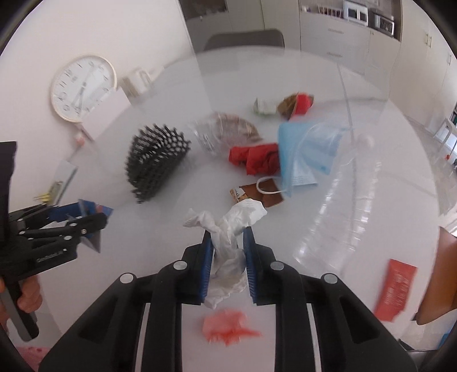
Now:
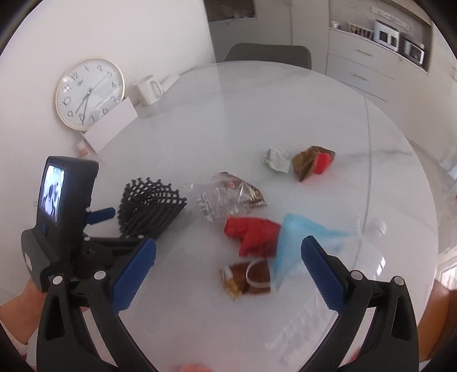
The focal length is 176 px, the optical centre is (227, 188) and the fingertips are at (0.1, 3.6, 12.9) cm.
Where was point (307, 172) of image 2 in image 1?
[292, 112]
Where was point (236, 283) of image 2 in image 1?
[249, 197]
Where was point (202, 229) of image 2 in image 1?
[208, 166]
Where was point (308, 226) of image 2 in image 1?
[303, 129]
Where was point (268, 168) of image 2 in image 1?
[258, 114]
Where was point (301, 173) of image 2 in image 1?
[287, 114]
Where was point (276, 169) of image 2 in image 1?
[265, 112]
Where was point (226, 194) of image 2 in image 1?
[225, 130]
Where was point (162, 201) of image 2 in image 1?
[169, 146]
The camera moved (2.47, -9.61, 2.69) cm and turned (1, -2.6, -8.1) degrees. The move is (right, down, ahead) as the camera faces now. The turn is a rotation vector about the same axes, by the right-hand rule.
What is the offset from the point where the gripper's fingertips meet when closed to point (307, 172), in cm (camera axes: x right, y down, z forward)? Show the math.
In image 1: (292, 112)
Lens distortion: too large to triangulate
Estimated depth ≈ 27.2 cm
Right of the camera ≈ 13.2 cm
Down from the camera ≈ -2.7 cm
Offset = (right, down, depth) - fingertips = (13.2, -2.7, 27.2) - (0.1, 3.6, 12.9) = (13.1, -6.3, 14.3) cm
Would the fingertips close on that exact spot? no
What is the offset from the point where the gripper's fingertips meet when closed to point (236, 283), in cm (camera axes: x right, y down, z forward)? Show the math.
In image 1: (249, 197)
Lens distortion: too large to triangulate
Estimated depth ≈ 19.4 cm
Right of the camera ≈ 1.1 cm
Down from the camera ≈ 11.7 cm
Offset = (right, down, depth) - fingertips = (1.1, 11.7, 19.4) - (0.1, 3.6, 12.9) = (1.0, 8.1, 6.5) cm
Would the fingertips close on that exact spot? no
